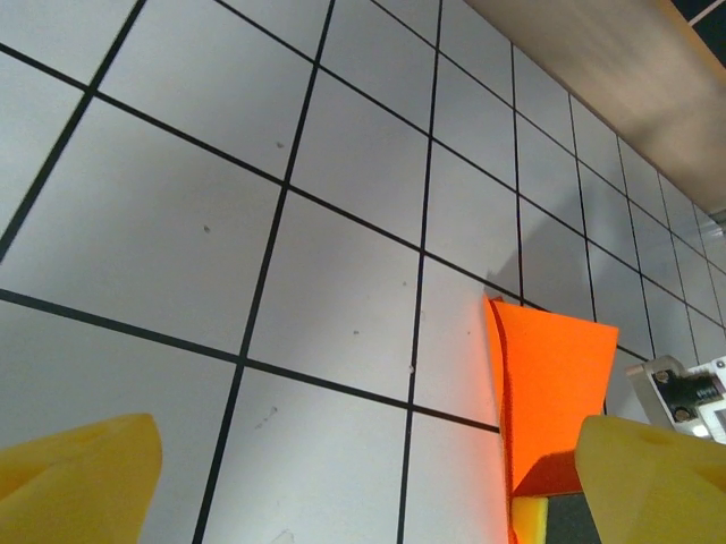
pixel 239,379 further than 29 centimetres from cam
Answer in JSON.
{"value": false}
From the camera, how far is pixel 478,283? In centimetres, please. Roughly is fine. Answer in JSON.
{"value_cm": 32}
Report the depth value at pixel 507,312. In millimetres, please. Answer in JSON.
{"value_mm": 298}
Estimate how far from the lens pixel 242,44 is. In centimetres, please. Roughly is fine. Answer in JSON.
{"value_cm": 26}
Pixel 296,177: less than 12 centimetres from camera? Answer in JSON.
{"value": false}
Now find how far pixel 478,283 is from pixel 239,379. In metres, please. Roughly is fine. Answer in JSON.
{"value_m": 0.18}
